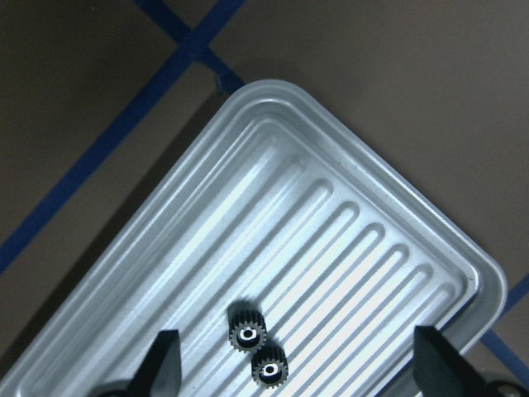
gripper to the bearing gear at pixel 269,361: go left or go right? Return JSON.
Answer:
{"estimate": "left"}
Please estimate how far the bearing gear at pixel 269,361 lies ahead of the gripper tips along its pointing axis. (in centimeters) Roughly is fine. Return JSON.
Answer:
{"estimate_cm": 6}
